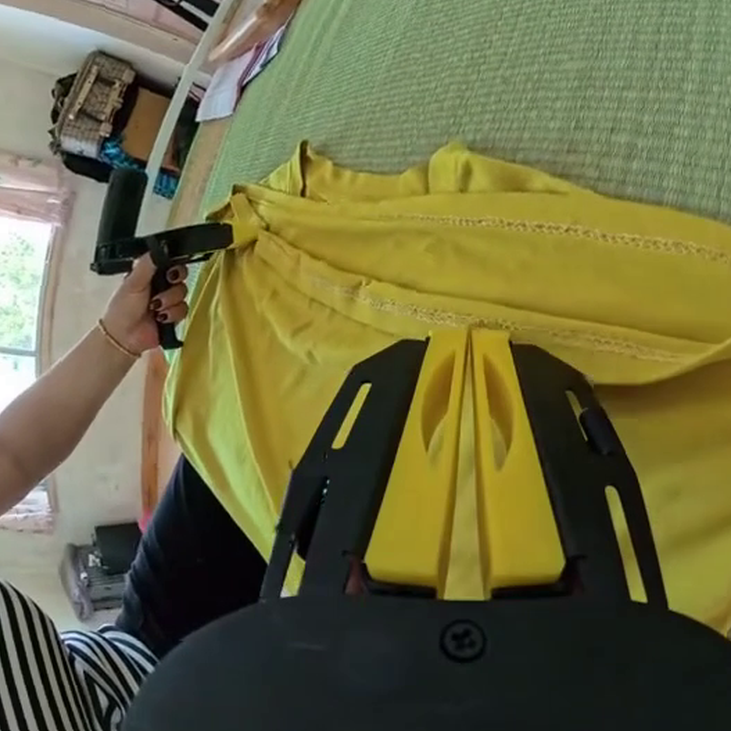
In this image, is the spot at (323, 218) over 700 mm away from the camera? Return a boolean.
False
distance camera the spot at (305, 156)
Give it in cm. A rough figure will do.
Its depth is about 50 cm.
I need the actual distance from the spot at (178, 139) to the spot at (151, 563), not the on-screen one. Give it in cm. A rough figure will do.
Roughly 258 cm.
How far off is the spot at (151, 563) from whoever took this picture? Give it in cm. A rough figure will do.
Maybe 69 cm.
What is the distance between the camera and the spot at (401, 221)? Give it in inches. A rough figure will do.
The depth is 13 in.
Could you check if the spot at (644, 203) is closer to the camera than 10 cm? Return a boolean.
False
